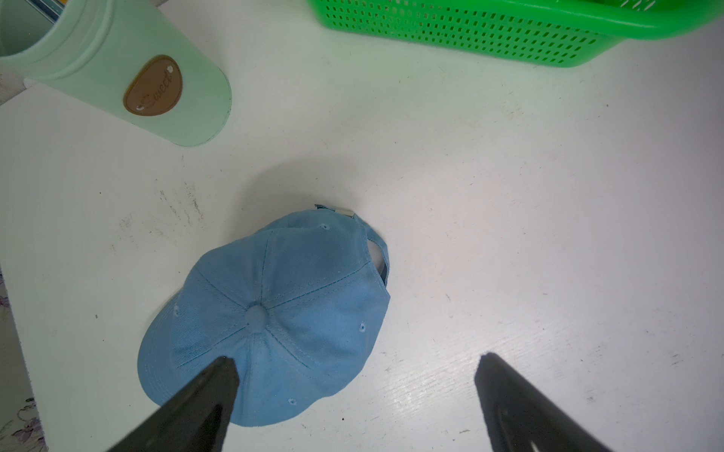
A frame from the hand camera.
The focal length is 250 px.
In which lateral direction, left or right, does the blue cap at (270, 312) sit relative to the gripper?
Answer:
left
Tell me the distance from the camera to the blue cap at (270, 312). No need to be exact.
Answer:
7 inches
